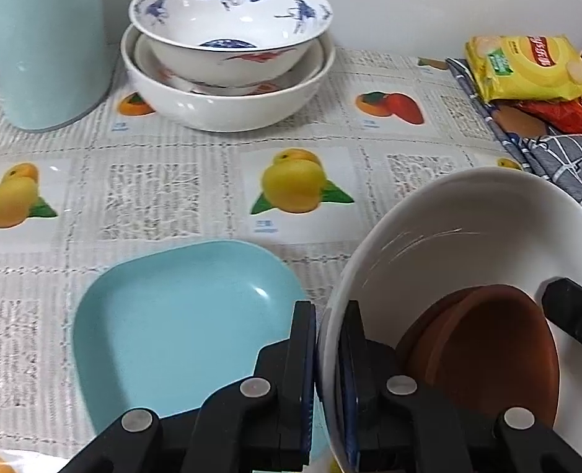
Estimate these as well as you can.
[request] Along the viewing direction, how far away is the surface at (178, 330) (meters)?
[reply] ~0.22 meters
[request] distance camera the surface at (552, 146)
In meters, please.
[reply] ~0.35 meters
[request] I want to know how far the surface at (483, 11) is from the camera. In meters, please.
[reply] ~0.43 meters
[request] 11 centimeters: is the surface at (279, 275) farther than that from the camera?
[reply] Yes
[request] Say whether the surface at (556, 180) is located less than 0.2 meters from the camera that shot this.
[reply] No
